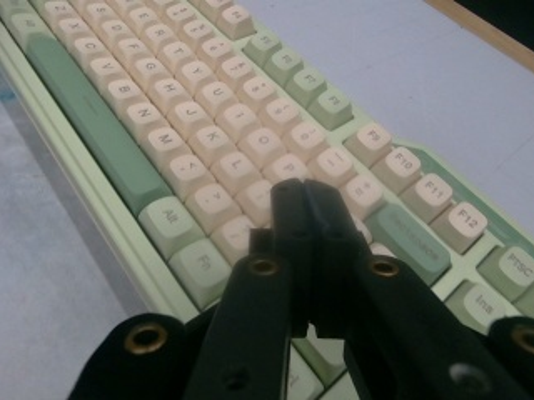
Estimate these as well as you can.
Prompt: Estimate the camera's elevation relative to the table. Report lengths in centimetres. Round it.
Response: approx. 15 cm

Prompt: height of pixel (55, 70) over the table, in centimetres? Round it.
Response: approx. 3 cm

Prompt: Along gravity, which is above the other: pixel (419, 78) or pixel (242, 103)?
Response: pixel (242, 103)

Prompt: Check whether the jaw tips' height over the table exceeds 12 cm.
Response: no

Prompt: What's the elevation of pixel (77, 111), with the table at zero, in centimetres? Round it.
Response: approx. 3 cm

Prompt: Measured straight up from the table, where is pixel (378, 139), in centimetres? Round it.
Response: approx. 4 cm

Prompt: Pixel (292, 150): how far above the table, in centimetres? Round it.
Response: approx. 3 cm

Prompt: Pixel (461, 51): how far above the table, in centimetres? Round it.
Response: approx. 0 cm

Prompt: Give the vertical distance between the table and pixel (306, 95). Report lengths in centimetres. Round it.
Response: approx. 4 cm

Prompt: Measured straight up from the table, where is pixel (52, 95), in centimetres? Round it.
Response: approx. 2 cm

